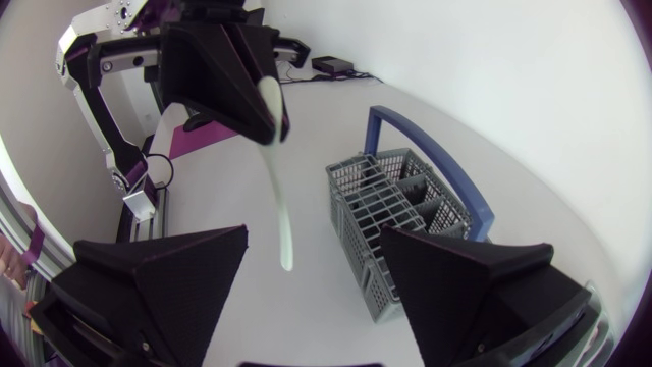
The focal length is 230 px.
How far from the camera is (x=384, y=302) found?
0.206 m

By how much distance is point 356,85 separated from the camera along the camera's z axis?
3.091 feet

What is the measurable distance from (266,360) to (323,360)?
0.250 feet

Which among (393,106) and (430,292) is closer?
(430,292)

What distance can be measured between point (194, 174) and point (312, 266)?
39.9 centimetres

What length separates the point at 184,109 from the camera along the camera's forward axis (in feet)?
3.060

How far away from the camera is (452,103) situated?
2.197 ft

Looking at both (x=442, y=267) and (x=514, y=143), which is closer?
(x=442, y=267)

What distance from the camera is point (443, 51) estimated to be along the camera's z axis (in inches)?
24.16

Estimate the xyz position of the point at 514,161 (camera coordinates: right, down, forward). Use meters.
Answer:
(0.575, -0.030, 0.489)

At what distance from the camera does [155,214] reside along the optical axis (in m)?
0.391

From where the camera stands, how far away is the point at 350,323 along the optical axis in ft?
0.874

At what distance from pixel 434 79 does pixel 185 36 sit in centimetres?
82.5

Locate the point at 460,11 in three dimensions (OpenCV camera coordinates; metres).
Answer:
(0.440, -0.489, 0.476)

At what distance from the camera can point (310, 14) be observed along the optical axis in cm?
129.6

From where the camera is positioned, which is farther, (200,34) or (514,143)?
(514,143)

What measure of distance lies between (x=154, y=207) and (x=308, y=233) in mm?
331

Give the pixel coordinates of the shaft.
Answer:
[277, 173]
